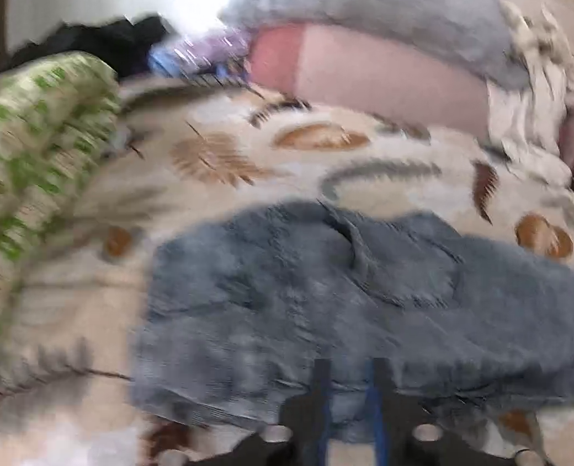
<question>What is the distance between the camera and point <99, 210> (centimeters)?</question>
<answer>34.4 centimeters</answer>
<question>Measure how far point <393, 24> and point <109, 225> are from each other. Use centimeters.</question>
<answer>60.1 centimeters</answer>
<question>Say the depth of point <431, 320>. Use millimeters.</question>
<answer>215 millimeters</answer>
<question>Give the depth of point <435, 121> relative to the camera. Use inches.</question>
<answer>25.4 inches</answer>
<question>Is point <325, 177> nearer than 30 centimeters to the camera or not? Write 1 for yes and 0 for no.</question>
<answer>0</answer>
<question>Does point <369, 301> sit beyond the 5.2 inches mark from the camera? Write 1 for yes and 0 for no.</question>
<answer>1</answer>
